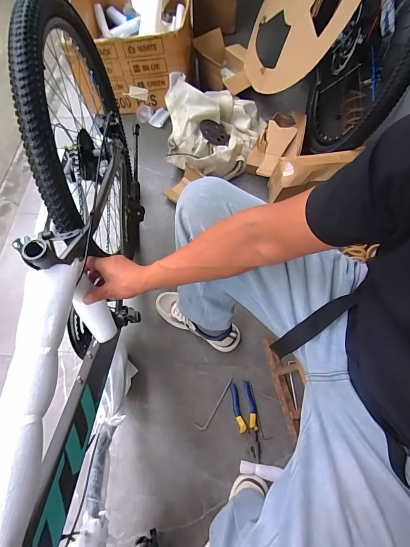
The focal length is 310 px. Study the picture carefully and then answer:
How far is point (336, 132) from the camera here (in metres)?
1.179

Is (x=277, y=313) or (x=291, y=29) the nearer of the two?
(x=277, y=313)

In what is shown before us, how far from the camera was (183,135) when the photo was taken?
1087 millimetres

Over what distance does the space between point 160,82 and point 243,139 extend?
39.5 centimetres

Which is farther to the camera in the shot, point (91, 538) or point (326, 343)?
point (91, 538)

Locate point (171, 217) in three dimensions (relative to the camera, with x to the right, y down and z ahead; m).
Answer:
(-0.122, -0.203, 1.116)

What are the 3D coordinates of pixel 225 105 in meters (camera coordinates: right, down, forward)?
(0.076, -0.627, 1.148)

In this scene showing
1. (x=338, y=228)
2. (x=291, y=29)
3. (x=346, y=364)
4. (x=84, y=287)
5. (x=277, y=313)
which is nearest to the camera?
(x=338, y=228)

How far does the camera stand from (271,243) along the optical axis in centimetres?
42.7

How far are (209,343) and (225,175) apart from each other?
613 mm

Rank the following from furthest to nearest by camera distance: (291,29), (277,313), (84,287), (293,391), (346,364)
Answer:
(291,29) > (293,391) > (84,287) > (277,313) > (346,364)

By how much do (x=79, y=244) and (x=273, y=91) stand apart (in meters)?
0.937

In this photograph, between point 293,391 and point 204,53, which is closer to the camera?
point 293,391

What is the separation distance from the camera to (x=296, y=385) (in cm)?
83.2

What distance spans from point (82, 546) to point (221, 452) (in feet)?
1.209

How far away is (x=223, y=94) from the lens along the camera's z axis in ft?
3.930

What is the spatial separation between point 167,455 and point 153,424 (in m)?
0.083

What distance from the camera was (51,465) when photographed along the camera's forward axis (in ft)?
1.356

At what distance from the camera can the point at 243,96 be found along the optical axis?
125.1cm

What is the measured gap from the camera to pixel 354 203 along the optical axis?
320mm

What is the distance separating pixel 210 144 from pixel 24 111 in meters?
0.703

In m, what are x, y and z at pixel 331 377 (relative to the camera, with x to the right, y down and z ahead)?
(0.191, 0.157, 0.464)

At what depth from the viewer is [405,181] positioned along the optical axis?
0.847ft
